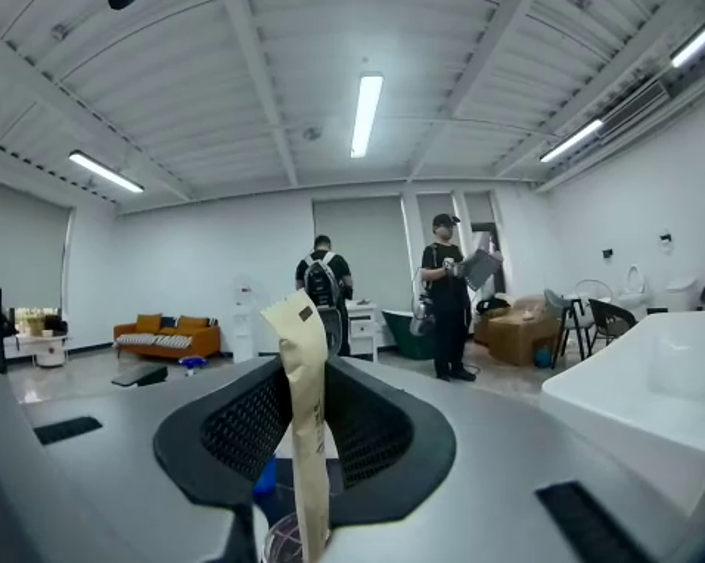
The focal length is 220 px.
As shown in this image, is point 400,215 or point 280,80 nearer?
point 280,80

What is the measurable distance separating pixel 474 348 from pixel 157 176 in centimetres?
526.2

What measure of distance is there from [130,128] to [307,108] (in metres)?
2.09

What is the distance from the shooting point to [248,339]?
10.161 ft

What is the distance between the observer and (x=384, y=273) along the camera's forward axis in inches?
148.94

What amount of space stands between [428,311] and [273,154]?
8.993 feet

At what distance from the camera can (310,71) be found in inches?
55.43

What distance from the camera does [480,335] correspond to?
3.23 meters

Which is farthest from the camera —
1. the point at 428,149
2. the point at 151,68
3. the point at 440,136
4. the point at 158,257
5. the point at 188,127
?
the point at 158,257

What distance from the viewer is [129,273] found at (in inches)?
118.30

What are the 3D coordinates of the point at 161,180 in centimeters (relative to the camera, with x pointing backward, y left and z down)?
(-230.0, 276.7, -142.7)

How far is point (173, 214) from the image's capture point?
3156mm

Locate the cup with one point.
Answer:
(278,557)

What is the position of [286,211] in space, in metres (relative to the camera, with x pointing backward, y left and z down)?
(-3.467, 1.078, -1.162)

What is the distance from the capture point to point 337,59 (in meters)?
1.33

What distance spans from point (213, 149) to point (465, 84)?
3.01 m

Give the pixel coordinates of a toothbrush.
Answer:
(306, 428)

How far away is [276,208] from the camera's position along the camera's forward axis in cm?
343.8
